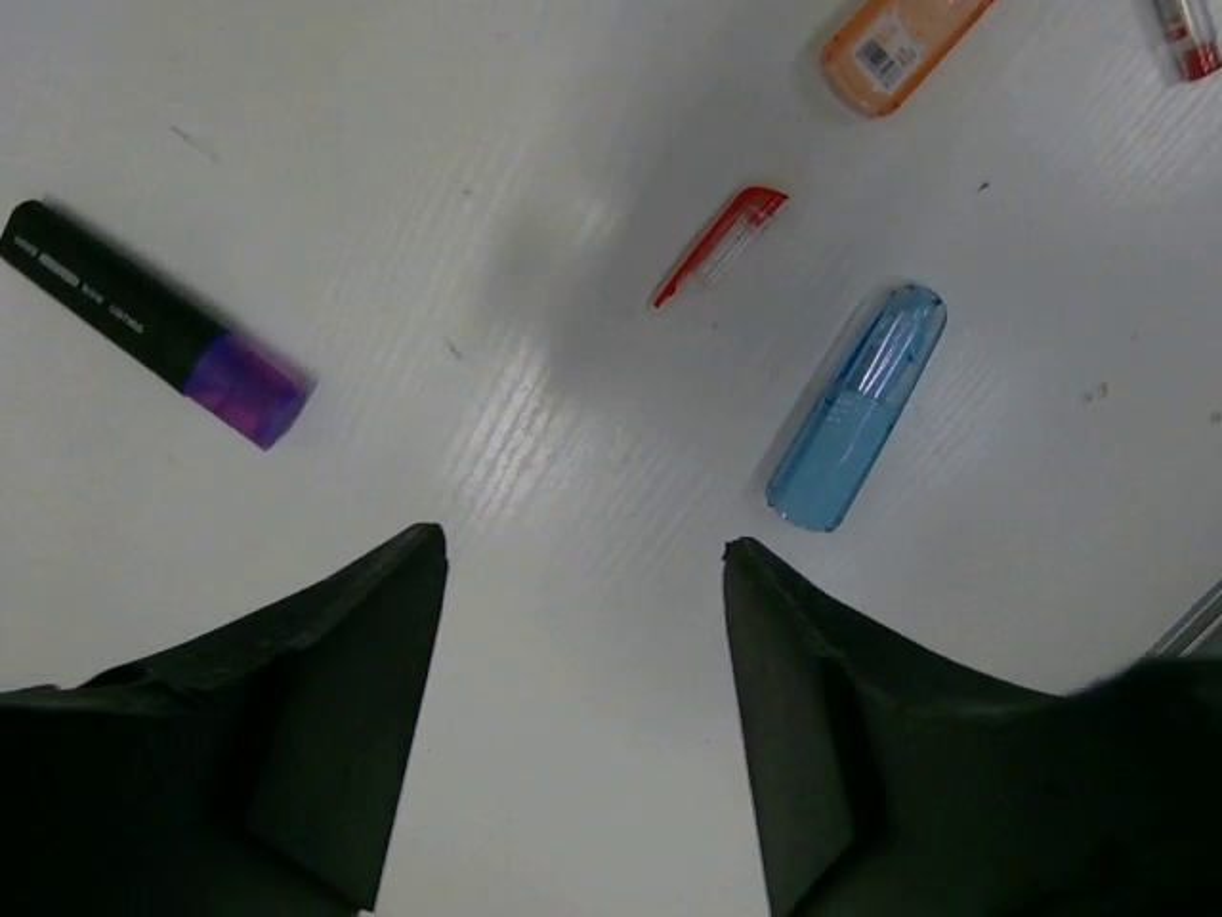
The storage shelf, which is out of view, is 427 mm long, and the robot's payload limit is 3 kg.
[request] How much jaw opening does the blue cap located at 860,407 require?
[reply] Around 24mm.
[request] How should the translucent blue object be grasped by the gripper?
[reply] It should be gripped gently across its narrow sides, near the middle of its body.
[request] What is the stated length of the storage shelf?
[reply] The storage shelf is stated to be 427 mm long.
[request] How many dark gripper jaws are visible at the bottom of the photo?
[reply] Two jaws.
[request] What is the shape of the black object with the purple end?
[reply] It is elongated and straight, like a thick marker.
